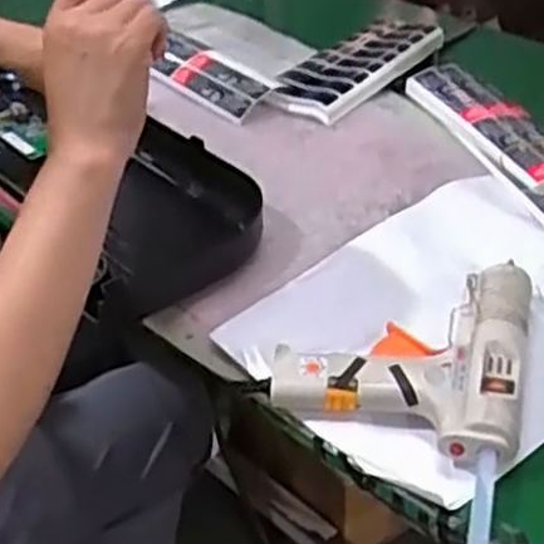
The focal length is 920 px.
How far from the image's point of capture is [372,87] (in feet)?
3.115

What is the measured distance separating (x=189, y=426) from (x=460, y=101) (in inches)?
16.86

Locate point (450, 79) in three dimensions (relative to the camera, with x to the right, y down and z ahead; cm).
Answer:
(17.6, -18.9, 92.6)

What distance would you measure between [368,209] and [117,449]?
35.8 cm

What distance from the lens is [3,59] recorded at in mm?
912

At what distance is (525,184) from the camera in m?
0.785

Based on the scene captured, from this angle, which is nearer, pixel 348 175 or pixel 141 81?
pixel 141 81

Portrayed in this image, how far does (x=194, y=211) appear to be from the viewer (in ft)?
2.674

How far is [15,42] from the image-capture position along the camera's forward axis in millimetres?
880

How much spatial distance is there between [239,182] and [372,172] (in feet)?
0.409

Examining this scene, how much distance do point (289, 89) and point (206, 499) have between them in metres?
0.812

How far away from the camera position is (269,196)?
802 millimetres

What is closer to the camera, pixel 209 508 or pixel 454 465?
pixel 454 465

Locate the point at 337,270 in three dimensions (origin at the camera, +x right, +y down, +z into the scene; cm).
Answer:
(5.0, -0.1, 71.1)

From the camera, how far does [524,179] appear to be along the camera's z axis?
784mm

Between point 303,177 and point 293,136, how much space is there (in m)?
0.077

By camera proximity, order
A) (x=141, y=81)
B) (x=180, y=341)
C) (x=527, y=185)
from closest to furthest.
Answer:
(x=141, y=81), (x=180, y=341), (x=527, y=185)

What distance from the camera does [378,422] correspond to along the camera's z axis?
0.599m

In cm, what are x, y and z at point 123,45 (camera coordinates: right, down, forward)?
(-8.8, -13.3, 55.1)

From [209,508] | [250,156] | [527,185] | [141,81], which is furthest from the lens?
[209,508]

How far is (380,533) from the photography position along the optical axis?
58.06 inches

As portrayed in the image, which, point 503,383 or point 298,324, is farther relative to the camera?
point 298,324

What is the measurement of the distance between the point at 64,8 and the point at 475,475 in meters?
0.382
